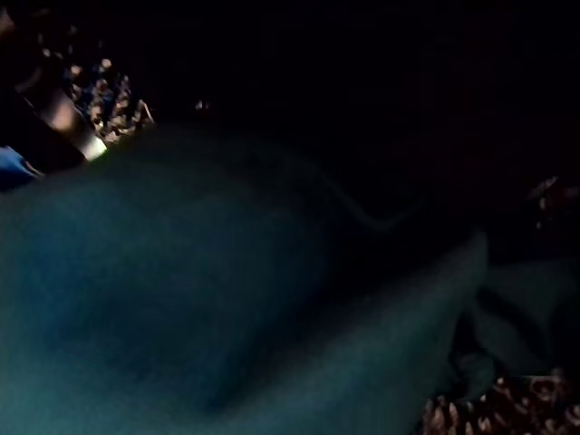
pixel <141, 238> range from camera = 2.1 inches
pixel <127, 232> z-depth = 2.1 inches
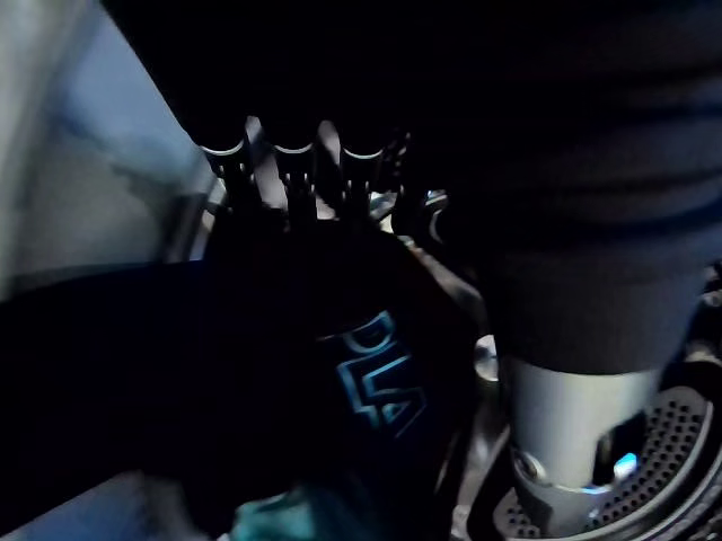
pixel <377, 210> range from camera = 5.7 inches
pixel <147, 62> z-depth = 2.9 inches
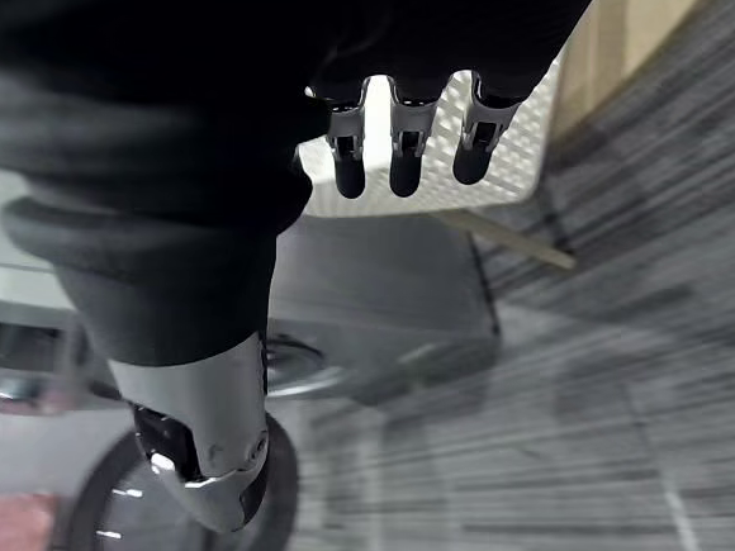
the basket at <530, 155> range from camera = 13.7 inches
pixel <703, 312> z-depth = 21.5 inches
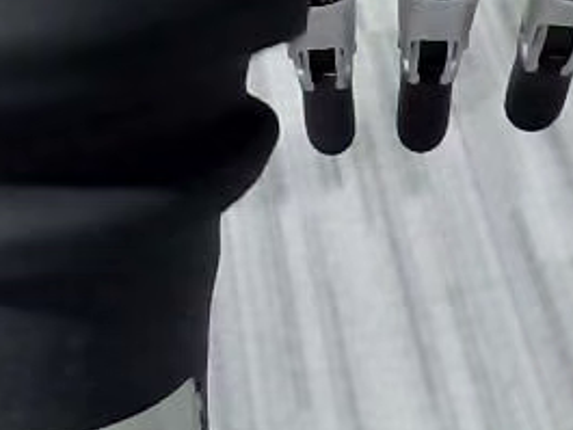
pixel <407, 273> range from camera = 25.9 inches
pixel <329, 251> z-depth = 27.4 inches
